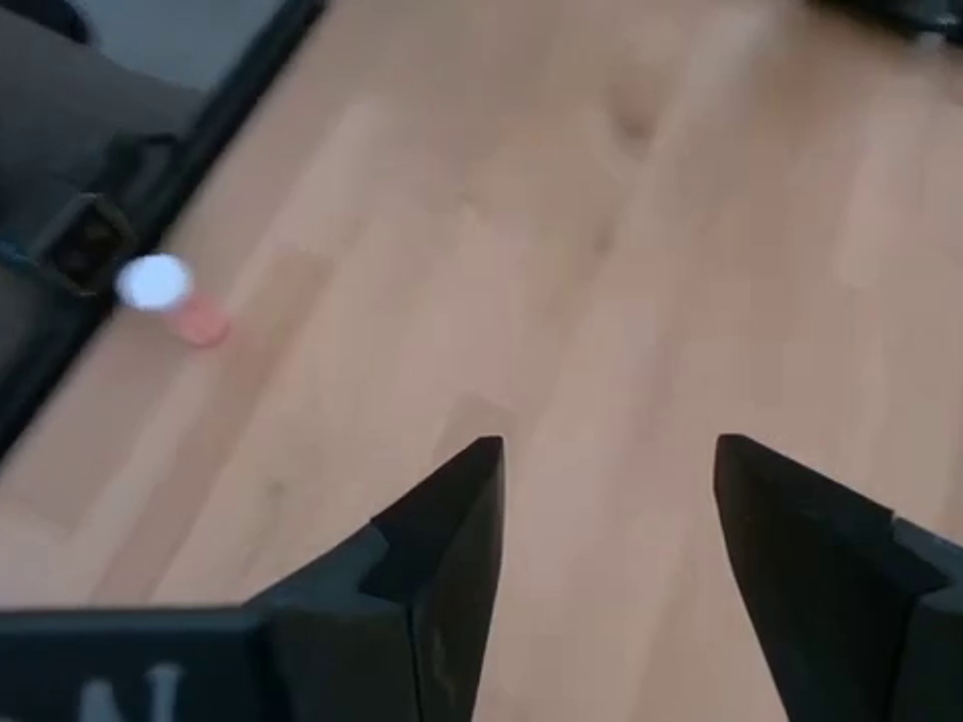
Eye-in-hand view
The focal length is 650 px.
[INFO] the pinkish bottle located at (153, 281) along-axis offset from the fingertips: 19.1 cm
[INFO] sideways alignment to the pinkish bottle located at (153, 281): Left 19.9 cm
